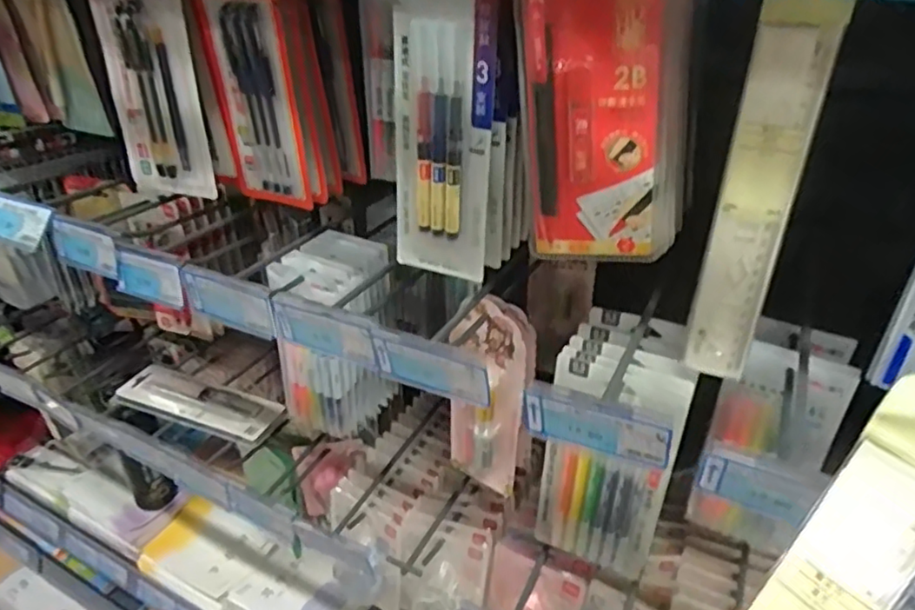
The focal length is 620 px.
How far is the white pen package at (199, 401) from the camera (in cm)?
72.9
